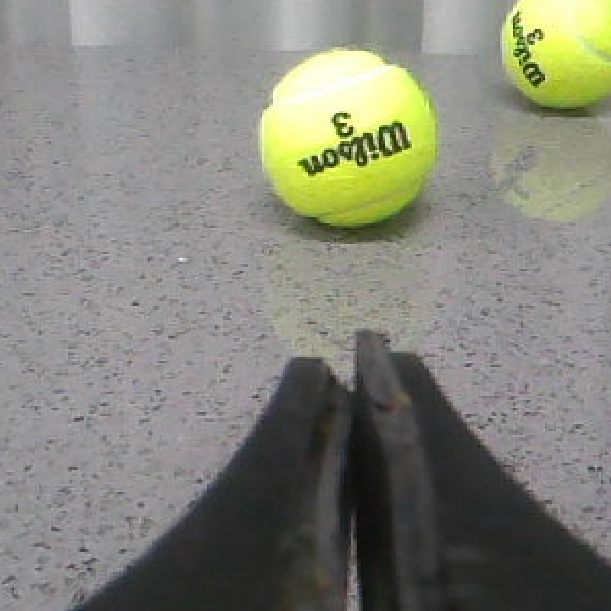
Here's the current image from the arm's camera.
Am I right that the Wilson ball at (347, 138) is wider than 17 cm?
nope

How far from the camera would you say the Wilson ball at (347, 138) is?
Depth: 371 mm.

